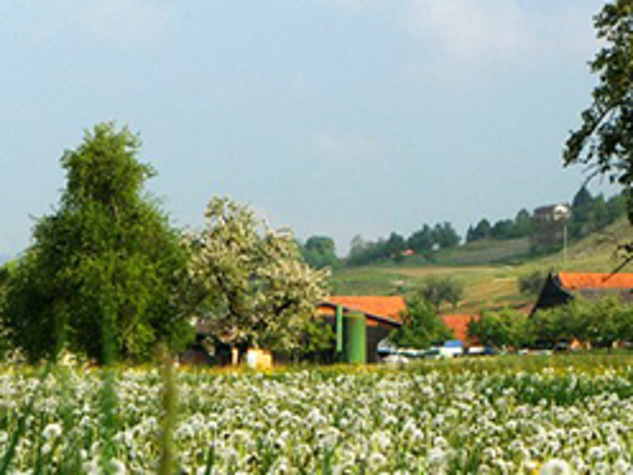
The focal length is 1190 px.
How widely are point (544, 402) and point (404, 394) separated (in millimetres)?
1506

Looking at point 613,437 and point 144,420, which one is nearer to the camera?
point 613,437

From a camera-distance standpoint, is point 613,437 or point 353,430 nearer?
point 613,437

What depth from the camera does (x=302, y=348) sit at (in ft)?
228

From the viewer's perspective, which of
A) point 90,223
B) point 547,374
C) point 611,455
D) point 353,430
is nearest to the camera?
point 611,455

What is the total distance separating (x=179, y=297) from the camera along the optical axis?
67.9 metres

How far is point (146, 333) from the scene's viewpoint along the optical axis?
60.5m

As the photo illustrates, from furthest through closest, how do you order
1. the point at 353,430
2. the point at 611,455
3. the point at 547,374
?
the point at 547,374 > the point at 353,430 > the point at 611,455

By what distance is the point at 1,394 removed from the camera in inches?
506

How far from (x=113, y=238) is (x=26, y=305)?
580 cm

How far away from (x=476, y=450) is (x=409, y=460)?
4.65 feet

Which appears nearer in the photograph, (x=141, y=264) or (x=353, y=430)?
(x=353, y=430)

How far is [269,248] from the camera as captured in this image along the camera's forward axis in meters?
71.2

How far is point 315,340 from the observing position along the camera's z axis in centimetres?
7025

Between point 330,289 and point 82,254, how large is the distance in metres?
18.3

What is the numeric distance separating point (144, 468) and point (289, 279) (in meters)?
64.1

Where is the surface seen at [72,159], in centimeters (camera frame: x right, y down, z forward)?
(-1277, -406, 6315)

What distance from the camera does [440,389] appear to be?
12.4 meters

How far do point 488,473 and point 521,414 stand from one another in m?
3.56

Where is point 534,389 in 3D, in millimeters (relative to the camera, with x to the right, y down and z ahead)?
(2379, 1656, 12788)

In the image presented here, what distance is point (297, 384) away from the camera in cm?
1487

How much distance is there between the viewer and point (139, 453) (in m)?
6.33

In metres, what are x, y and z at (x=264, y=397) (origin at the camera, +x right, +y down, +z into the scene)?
(-0.53, 1.63, 12.10)
